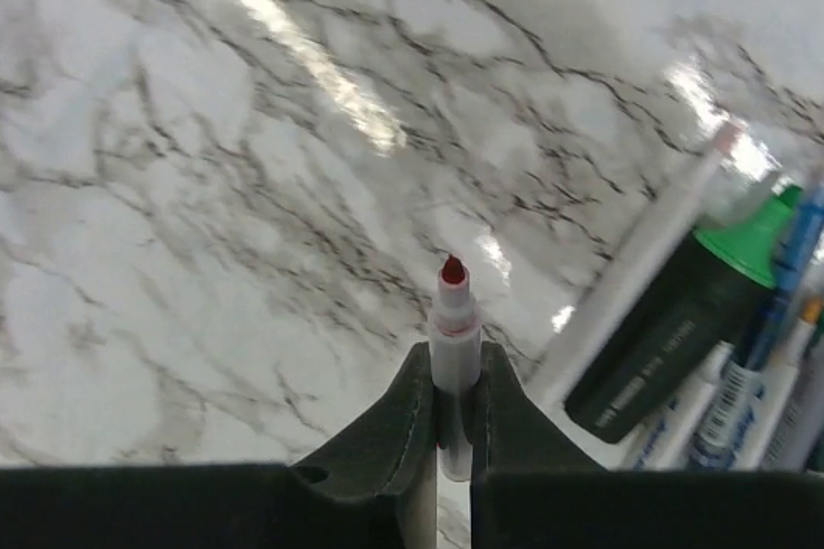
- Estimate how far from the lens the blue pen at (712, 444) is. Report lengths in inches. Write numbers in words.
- eight inches
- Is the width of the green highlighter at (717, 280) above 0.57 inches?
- yep
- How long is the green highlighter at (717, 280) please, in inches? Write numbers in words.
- four inches
